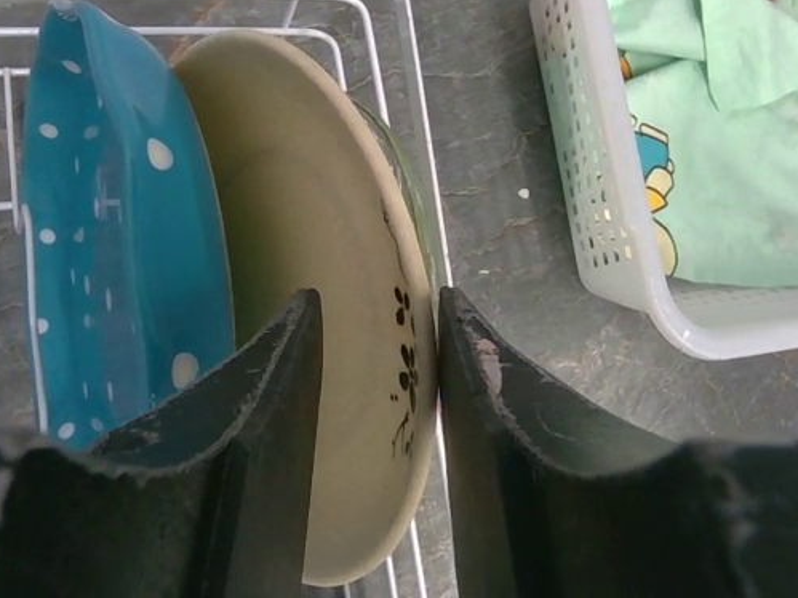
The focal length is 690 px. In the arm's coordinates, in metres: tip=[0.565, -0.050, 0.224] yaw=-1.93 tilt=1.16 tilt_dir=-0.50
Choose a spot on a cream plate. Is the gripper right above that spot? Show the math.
Cream plate: pixel (314, 231)
Where the gripper would land: (378, 302)
Gap right in the picture ≈ -0.009 m
Gap up in the picture ≈ 0.020 m
Picture right, in the arm's axes = (cos(yaw), sin(yaw)) = (cos(-1.93), sin(-1.93)) = (-0.352, -0.936)
Picture up, in the arm's axes = (-sin(yaw), cos(yaw)) = (0.936, -0.352)
Move = gap right × picture right + gap up × picture up = -0.009 × (-0.352, -0.936) + 0.020 × (0.936, -0.352) = (0.022, 0.001) m
Target = tip + move = (0.565, -0.050) + (0.022, 0.001) = (0.587, -0.049) m
Distance to move = √(0.022² + 0.001²) = 0.022 m
Lined up (within 0.02 m)? 0.022 ≥ 0.02, so no
